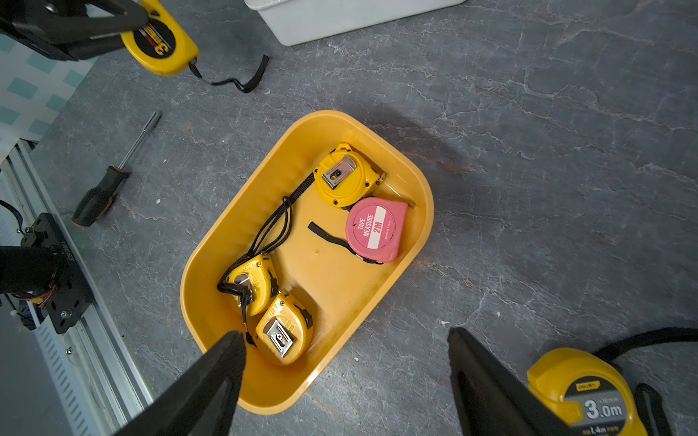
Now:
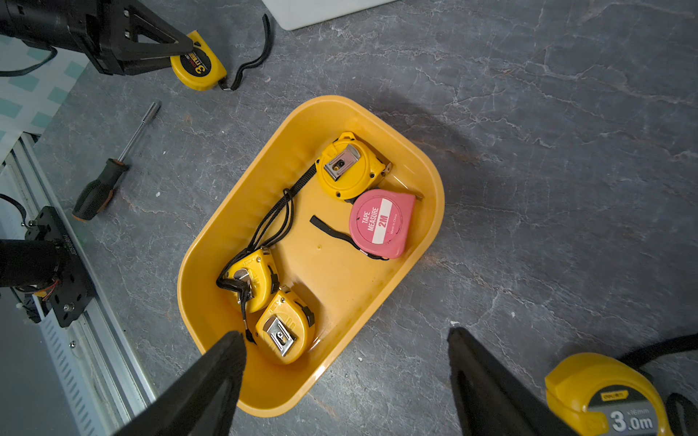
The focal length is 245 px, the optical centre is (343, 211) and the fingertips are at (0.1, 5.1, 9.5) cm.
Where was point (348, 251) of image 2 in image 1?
[344, 255]
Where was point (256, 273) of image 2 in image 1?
[256, 277]
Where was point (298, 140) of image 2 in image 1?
[297, 151]
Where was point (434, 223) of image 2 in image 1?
[424, 229]
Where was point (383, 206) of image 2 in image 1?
[378, 213]
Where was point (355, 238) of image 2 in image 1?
[351, 243]
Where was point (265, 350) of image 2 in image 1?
[265, 352]
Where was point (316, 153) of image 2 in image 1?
[314, 162]
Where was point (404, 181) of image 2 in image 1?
[397, 190]
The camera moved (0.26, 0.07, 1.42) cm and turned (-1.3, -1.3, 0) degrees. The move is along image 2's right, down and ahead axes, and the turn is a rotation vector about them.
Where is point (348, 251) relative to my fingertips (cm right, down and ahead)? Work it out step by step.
In image 1: (344, 255)
Lens distortion: small
Corrected for the turn = (344, 255) rotated by (1.3, 1.3, 0) degrees = (350, 249)
Disparity in x = 350 - 348 = 2 px, too small to triangulate
Depth by eye ≈ 25.6 cm
Right of the camera ≈ 0.4 cm
Down from the camera ≈ 3.9 cm
From the fingertips = (right, down, depth) - fingertips = (0.4, 3.9, 25.6) - (0.1, 5.1, 9.5) = (0.3, -1.2, 16.1) cm
Would closing now pinch that exact spot? no
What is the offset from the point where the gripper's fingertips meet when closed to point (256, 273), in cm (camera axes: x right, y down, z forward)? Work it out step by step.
In image 1: (256, 277)
Lens distortion: small
Corrected for the turn = (256, 277) rotated by (1.3, 1.3, 0) degrees = (263, 271)
Disparity in x = 263 - 256 = 7 px, too small to triangulate
Depth by eye ≈ 25.8 cm
Right of the camera ≈ -9.2 cm
Down from the camera ≈ 6.2 cm
From the fingertips = (right, down, depth) - fingertips = (-9.2, 6.2, 25.8) - (0.1, 5.1, 9.5) = (-9.3, 1.1, 16.3) cm
Would closing now pinch that exact spot? no
